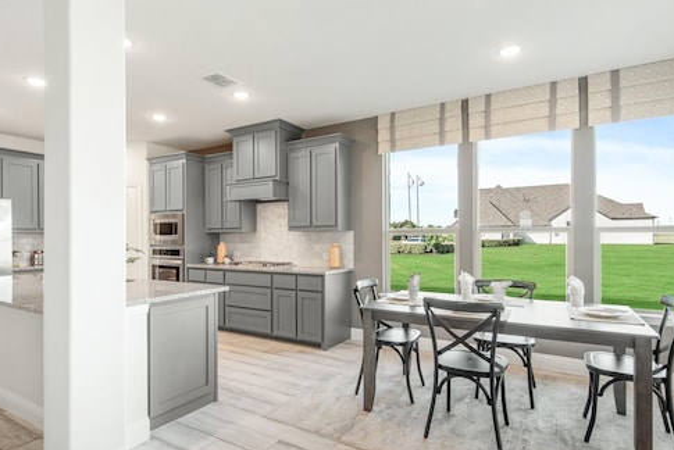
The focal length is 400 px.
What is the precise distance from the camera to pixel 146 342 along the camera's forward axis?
239 cm

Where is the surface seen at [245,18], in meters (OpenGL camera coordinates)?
(-0.64, 1.41, -2.82)

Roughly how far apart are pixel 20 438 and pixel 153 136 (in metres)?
4.51

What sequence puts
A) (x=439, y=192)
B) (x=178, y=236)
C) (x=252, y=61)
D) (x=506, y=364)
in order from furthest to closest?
(x=178, y=236)
(x=439, y=192)
(x=252, y=61)
(x=506, y=364)

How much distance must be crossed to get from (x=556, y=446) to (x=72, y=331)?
278 cm

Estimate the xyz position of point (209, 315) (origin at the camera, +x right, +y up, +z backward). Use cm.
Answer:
(-95, -68, -287)

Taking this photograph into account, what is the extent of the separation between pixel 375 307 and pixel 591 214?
245cm

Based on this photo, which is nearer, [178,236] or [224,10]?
[224,10]

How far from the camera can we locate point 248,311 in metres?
5.03

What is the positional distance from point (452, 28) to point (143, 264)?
536 centimetres

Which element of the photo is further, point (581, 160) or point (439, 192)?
point (439, 192)

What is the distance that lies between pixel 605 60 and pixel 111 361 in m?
4.29

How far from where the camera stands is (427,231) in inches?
189

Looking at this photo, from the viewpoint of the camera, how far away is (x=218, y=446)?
2.30 meters

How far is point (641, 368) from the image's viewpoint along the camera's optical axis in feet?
7.22

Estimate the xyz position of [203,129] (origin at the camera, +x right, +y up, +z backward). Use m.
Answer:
(-1.86, 1.30, -5.51)

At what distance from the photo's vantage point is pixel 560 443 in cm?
247

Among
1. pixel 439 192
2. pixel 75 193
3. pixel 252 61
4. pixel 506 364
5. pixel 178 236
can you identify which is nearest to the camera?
pixel 75 193

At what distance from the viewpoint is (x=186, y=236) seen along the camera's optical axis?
570 centimetres

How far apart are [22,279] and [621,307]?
4927mm

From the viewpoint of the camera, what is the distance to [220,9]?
2690 mm

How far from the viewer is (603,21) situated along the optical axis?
2.99m
